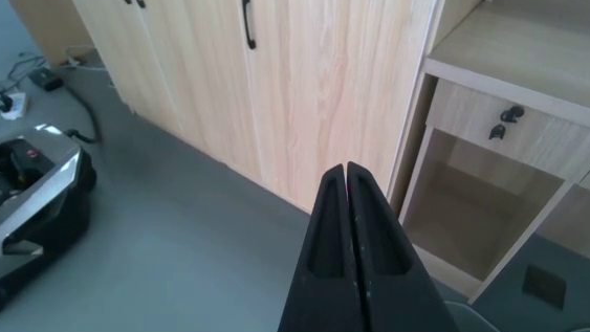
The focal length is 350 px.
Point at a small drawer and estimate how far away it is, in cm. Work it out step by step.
Location: (552, 144)
Edge pixels: (511, 157), (527, 108)
Size in the image = √((527 - 511)² + (157 - 108)²) = 52 px
Actual size ≈ 9.6 cm
Distance = focal length · actual size / size in the image = 350 · 9.6 / 52 = 64.6 cm
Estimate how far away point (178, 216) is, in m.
1.161
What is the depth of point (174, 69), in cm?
104.8
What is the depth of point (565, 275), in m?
1.083
